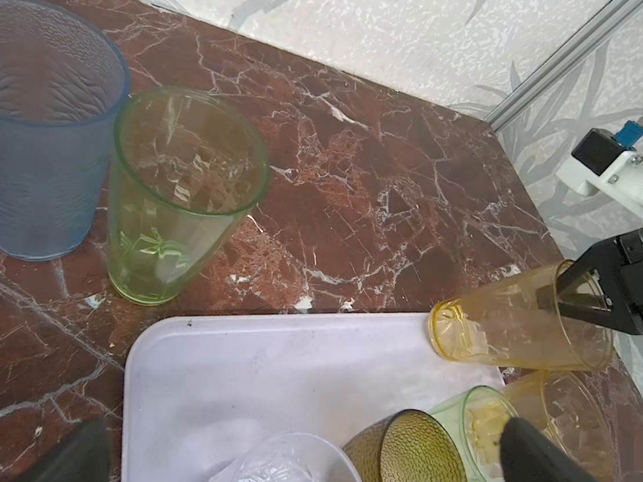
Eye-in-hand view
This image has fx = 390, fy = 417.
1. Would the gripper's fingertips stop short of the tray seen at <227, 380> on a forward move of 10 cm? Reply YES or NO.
YES
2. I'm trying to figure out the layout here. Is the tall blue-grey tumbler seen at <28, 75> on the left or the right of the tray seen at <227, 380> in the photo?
Left
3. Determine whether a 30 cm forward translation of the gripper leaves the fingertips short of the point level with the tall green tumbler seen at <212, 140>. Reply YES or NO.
NO
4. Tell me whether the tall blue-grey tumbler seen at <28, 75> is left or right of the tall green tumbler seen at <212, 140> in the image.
Left
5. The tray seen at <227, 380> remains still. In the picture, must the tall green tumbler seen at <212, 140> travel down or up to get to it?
Down
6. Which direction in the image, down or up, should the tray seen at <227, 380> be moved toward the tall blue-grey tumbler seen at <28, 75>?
Up
